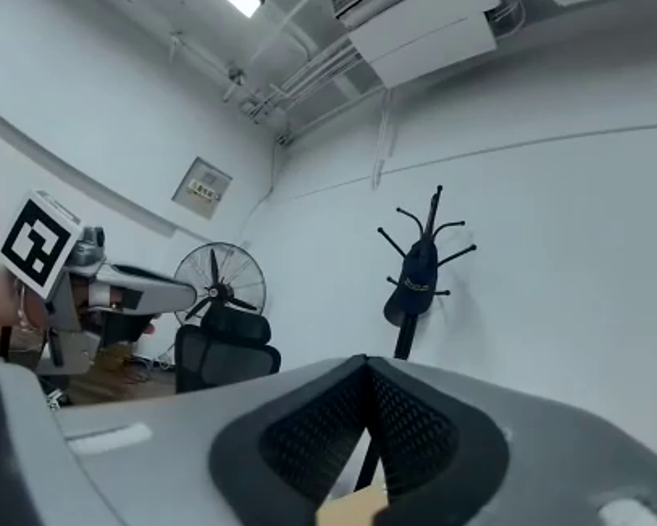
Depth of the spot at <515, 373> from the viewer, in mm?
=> It's roughly 624 mm from the lens.
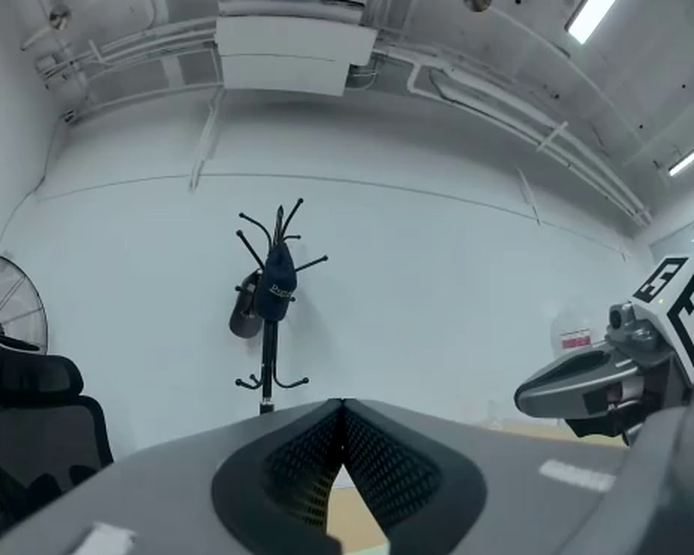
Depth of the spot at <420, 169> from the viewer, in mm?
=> It's roughly 1474 mm from the lens.
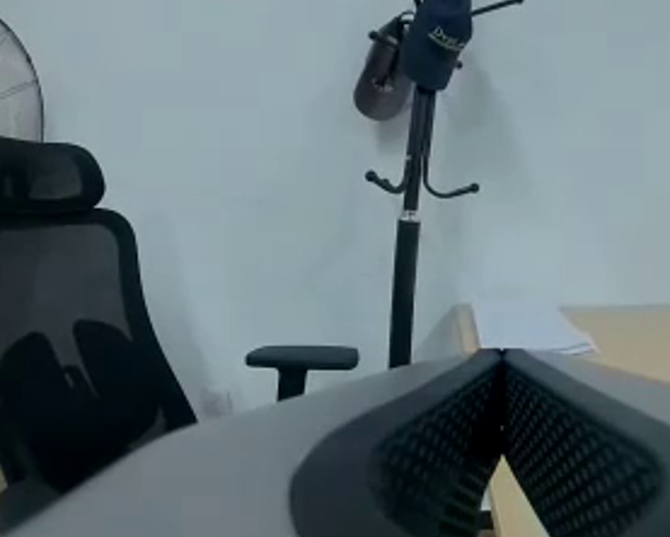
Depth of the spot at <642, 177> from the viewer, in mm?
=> It's roughly 725 mm from the lens.
